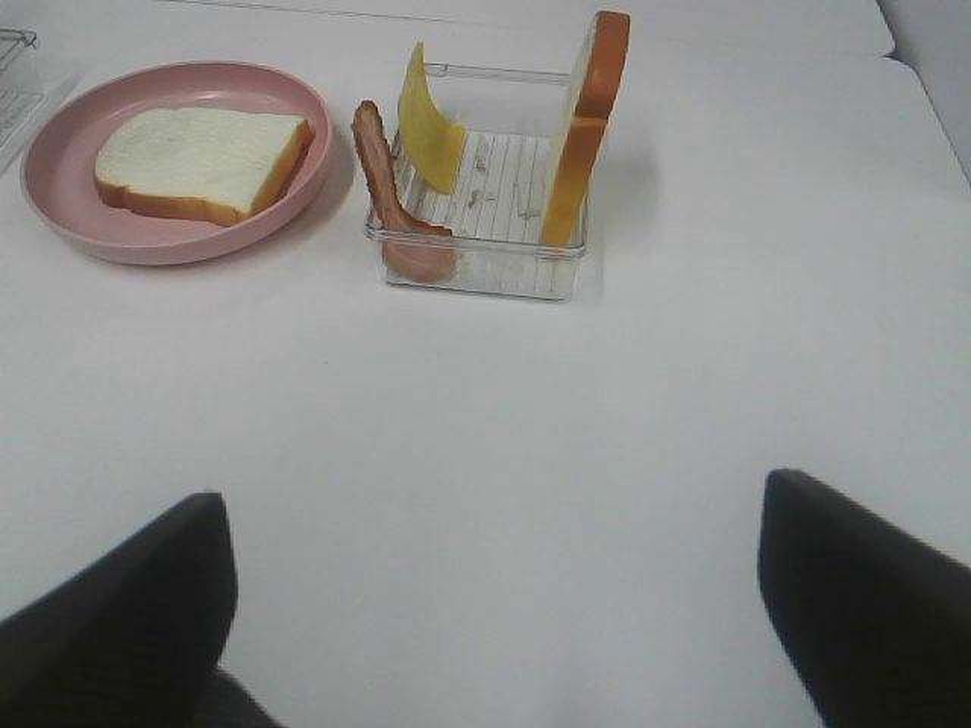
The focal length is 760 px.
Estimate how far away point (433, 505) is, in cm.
38.7
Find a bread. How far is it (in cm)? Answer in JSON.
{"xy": [193, 163], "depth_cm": 51.4}
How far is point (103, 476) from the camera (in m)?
0.395
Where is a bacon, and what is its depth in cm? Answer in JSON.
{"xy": [427, 264], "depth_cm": 46.5}
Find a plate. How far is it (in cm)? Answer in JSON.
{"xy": [58, 160], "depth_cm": 53.5}
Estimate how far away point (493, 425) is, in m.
0.419
